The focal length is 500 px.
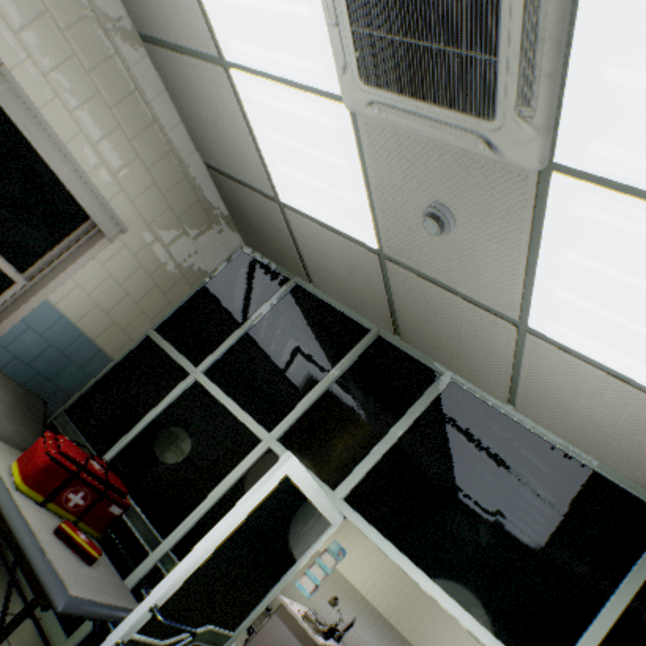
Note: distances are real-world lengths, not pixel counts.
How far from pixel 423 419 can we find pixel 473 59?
2363 mm

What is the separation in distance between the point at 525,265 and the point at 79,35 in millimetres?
3085

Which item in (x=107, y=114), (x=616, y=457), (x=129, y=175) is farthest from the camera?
(x=129, y=175)

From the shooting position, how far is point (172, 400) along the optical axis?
4.20 meters

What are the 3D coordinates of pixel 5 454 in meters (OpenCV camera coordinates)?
(-2.08, 0.87, 3.16)

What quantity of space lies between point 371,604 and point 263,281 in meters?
5.76

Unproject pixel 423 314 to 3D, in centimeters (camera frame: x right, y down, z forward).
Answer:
(67, -4, 343)

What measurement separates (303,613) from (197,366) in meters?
4.28

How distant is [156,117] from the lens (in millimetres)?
3980

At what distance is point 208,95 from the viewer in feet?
11.5

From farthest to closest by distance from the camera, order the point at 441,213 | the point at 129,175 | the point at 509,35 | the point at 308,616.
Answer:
the point at 308,616 > the point at 129,175 > the point at 441,213 > the point at 509,35

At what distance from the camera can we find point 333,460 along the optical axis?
3534 mm

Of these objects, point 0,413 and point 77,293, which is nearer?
point 0,413

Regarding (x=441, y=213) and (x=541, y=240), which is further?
(x=441, y=213)

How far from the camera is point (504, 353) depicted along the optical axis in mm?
3026

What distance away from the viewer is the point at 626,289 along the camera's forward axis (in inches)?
81.0

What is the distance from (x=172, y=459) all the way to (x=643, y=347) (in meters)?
3.21

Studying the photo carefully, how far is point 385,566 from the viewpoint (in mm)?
7869

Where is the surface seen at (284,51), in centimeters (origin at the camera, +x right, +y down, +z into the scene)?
(-19, -129, 261)

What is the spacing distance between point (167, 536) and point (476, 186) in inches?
119

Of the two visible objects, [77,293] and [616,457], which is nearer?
[616,457]

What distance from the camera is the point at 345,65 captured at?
2.26 meters

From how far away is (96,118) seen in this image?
3.68 m
